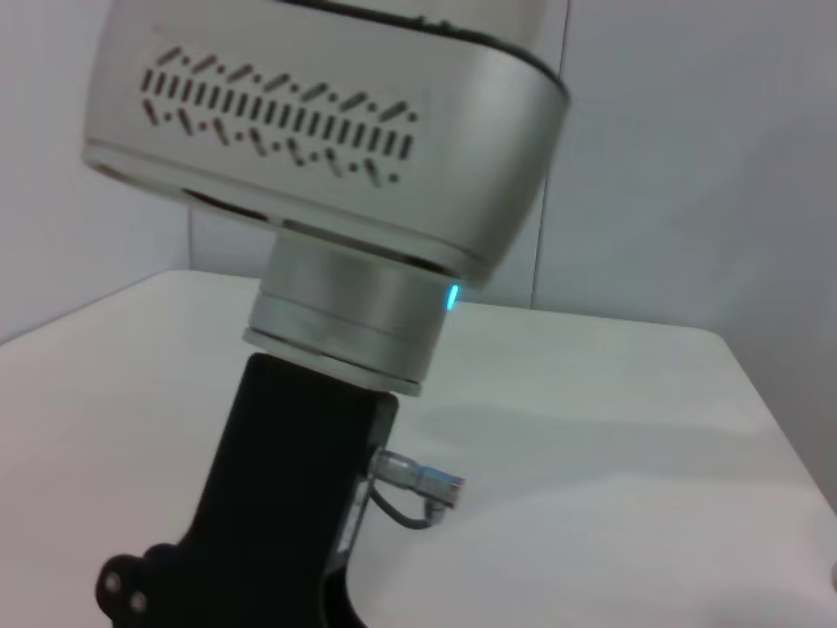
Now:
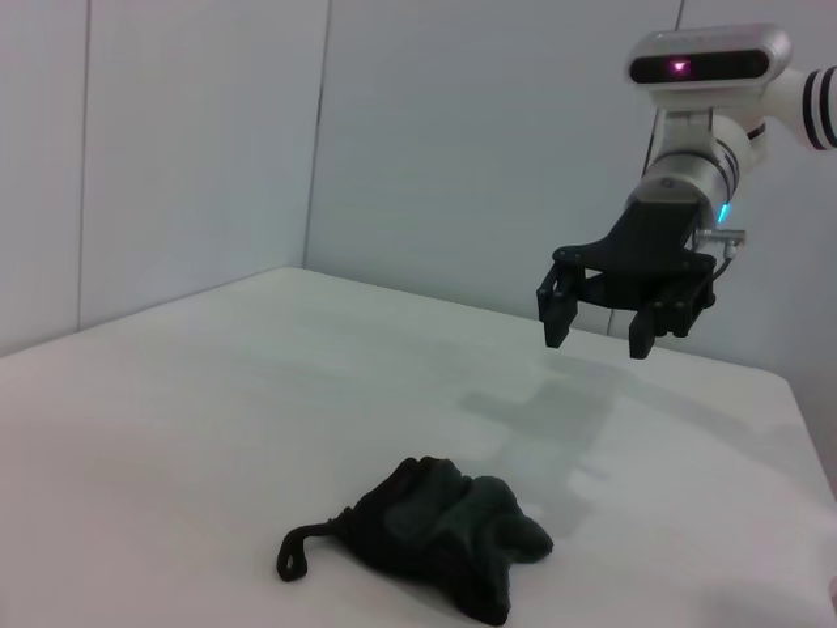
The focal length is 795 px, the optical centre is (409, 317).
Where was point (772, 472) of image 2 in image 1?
[735, 446]
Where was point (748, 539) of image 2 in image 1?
[734, 534]
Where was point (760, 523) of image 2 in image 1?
[740, 511]
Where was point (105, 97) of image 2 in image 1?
out of view
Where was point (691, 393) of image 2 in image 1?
[630, 363]
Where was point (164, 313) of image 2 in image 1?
[27, 345]
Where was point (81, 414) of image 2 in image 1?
out of view
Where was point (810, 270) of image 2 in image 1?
[732, 218]
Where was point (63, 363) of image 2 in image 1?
out of view
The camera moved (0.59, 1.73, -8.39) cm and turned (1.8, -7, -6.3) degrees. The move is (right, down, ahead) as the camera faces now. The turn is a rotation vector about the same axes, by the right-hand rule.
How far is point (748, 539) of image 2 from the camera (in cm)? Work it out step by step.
Same point in image 1: (734, 534)
Lens distortion: small
Corrected for the turn = (734, 534) rotated by (-1.8, 7, 6.3) degrees = (828, 617)
Parallax in x = 828 - 748 = 80 px
Pixels from centre = 828 - 409 = 419 px
Depth = (focal length · move right - pixels from centre · move ahead) / parallax = (795 · 0.59 - 419 · (-8.39)) / 80 = (469.05 - (-3515.41)) / 80 = 3984.46 / 80 = 49.8 cm
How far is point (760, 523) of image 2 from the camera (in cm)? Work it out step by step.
Same point in image 1: (740, 511)
Lens distortion: small
Corrected for the turn = (740, 511) rotated by (-1.8, 7, 6.3) degrees = (837, 594)
Parallax in x = 837 - 760 = 77 px
Pixels from centre = 837 - 409 = 428 px
Depth = (focal length · move right - pixels from centre · move ahead) / parallax = (795 · 0.59 - 428 · (-8.39)) / 77 = (469.05 - (-3590.92)) / 77 = 4059.97 / 77 = 52.7 cm
